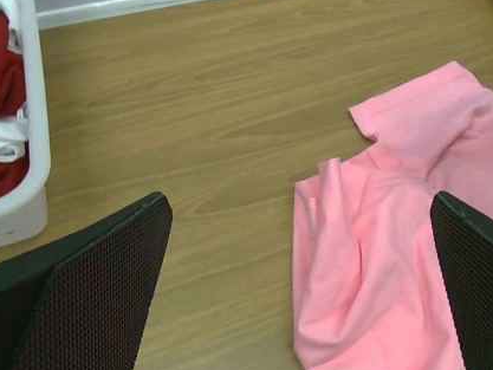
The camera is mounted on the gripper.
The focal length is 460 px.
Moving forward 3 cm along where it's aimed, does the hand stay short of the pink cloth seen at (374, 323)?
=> Yes
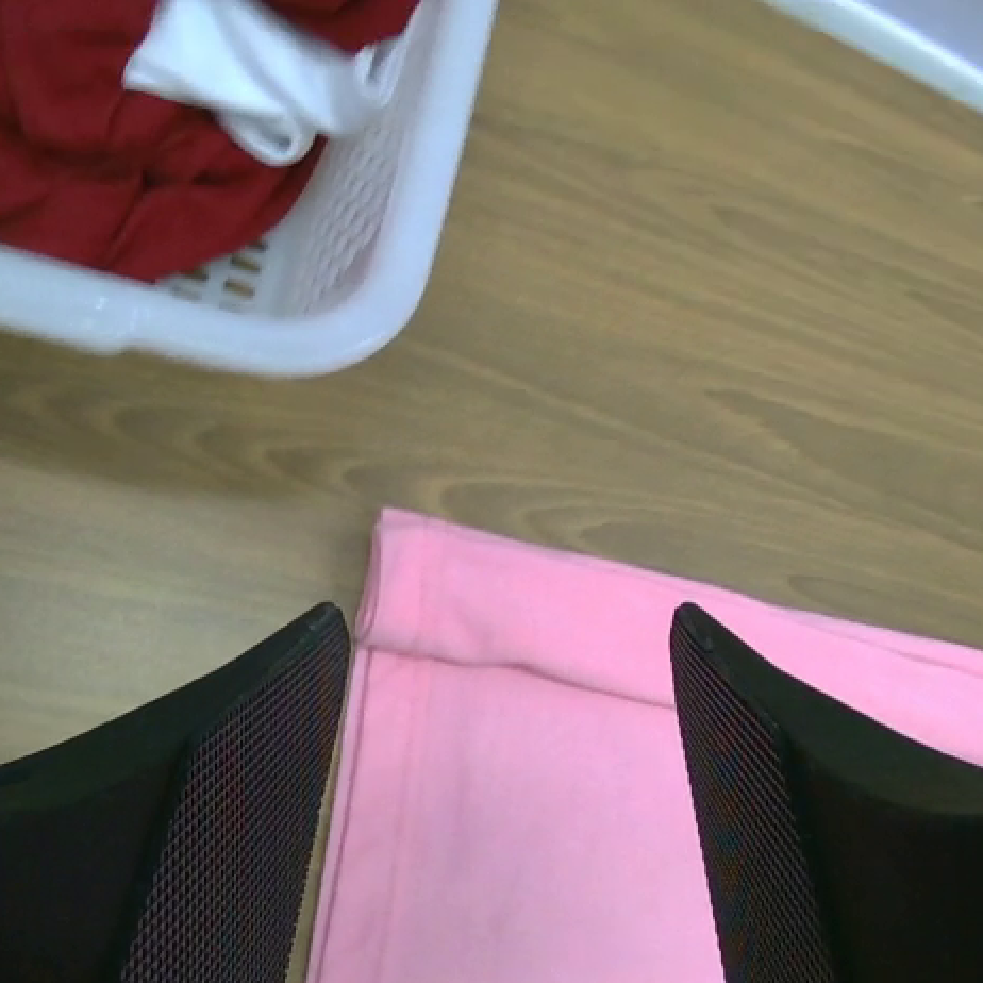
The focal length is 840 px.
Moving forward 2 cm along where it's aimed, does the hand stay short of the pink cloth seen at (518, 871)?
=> No
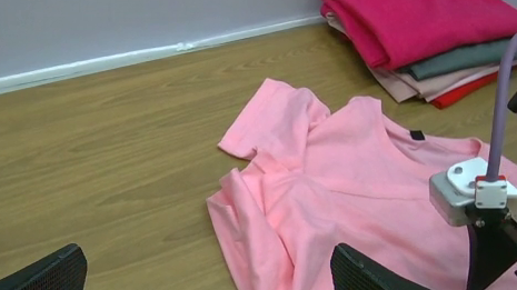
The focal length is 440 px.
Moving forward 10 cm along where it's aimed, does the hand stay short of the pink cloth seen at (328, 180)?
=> Yes
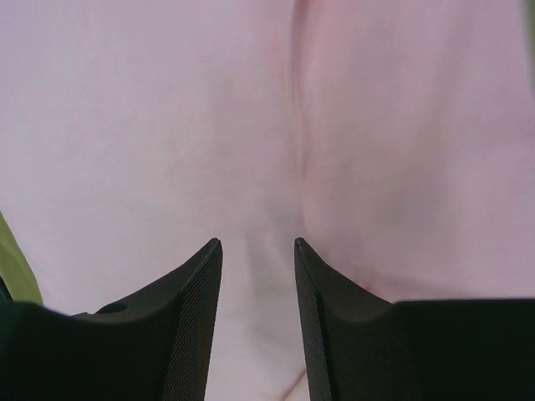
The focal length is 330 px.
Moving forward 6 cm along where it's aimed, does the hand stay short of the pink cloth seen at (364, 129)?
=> No
